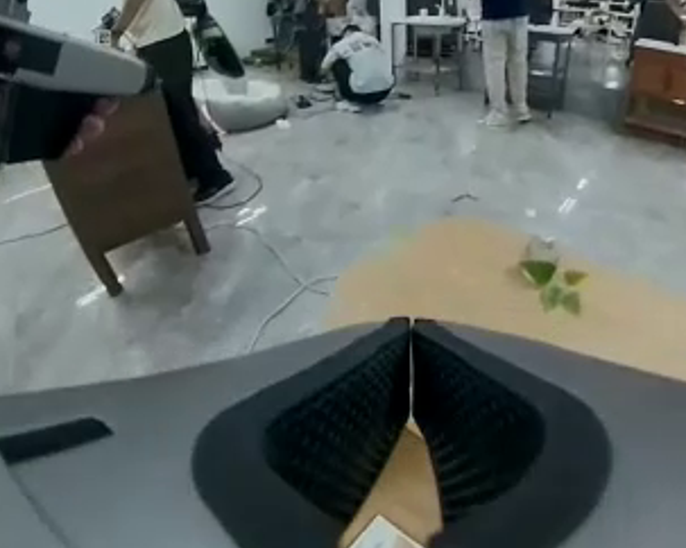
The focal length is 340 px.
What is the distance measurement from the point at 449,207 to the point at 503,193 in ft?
1.102

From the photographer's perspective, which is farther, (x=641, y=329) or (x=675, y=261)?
(x=675, y=261)

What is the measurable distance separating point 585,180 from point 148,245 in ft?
7.890

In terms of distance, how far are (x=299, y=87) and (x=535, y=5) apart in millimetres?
2916

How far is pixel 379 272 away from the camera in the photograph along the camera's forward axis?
712 mm

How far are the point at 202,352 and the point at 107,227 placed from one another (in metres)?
0.583

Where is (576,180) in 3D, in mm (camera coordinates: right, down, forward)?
(1365, -478, 1669)

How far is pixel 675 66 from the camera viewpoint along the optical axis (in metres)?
1.388

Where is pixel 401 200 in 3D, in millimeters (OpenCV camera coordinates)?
(302, -374, 1742)

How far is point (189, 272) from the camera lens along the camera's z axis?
1489 millimetres

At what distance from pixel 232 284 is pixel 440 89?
3161mm

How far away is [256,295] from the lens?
1.368m

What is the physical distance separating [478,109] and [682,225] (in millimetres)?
2057

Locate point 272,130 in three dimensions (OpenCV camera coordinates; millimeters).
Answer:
(-619, -1150, 2685)

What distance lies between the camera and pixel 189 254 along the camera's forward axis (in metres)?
1.577

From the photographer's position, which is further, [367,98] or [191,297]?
[367,98]

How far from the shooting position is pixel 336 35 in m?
3.583

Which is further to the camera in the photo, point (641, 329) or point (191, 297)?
point (191, 297)

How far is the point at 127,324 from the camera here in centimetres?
128.9

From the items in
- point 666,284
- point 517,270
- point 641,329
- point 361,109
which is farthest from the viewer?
point 361,109

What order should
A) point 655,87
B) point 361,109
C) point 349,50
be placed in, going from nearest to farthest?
1. point 655,87
2. point 349,50
3. point 361,109

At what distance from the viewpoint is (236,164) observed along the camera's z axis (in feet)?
7.399

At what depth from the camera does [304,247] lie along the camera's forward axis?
155.2 centimetres
